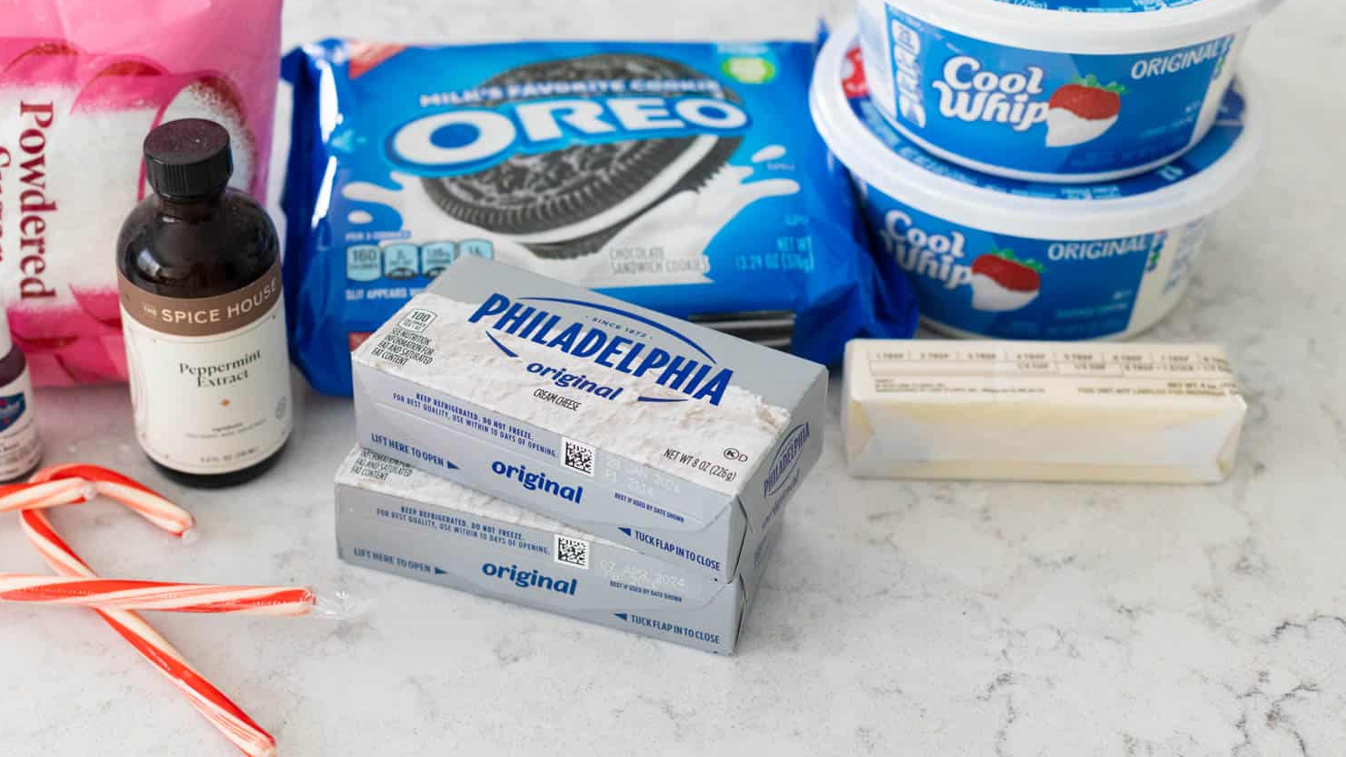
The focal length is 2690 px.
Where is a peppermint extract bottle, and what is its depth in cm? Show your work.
Position in the image: (203, 313)
Edges: (187, 118), (219, 482)
Apparent span = sqrt((219 - 187)^2 + (482 - 118)^2) = 365 px
Physical span ≈ 10.4 cm
Depth = focal length * physical span / apparent span = 2690 * 10.4 / 365 = 76.6 cm
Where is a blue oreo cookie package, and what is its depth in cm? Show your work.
Position in the image: (573, 187)
Edges: (289, 167), (860, 216)
Apparent span = sqrt((860 - 289)^2 + (216 - 167)^2) = 573 px
Physical span ≈ 18.3 cm
Depth = focal length * physical span / apparent span = 2690 * 18.3 / 573 = 85.9 cm
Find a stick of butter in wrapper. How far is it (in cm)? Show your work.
Position in the image: (1041, 411)
Edges: (845, 408), (1242, 415)
Apparent span = sqrt((1242 - 845)^2 + (415 - 408)^2) = 397 px
Physical span ≈ 11.9 cm
Depth = focal length * physical span / apparent span = 2690 * 11.9 / 397 = 80.6 cm
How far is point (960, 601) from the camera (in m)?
0.77
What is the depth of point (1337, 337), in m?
0.87
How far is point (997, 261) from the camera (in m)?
0.84
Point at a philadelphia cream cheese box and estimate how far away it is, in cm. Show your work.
Position in the image: (593, 413)
Edges: (359, 348), (808, 468)
Apparent span = sqrt((808 - 359)^2 + (468 - 348)^2) = 465 px
Physical span ≈ 12.9 cm
Depth = focal length * physical span / apparent span = 2690 * 12.9 / 465 = 74.6 cm
